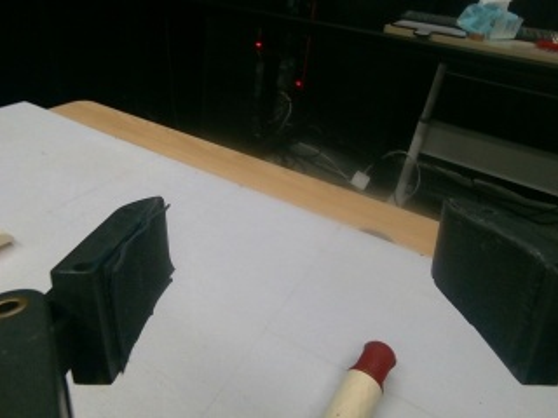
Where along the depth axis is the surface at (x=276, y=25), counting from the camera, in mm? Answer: 1031 mm
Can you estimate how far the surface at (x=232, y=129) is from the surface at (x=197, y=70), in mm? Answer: 269 mm
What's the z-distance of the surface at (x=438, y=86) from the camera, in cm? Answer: 138.9 cm
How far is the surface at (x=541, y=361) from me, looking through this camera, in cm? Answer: 7.0 cm
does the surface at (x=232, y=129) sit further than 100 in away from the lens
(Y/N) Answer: N
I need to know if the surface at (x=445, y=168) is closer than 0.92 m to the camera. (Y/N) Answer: N
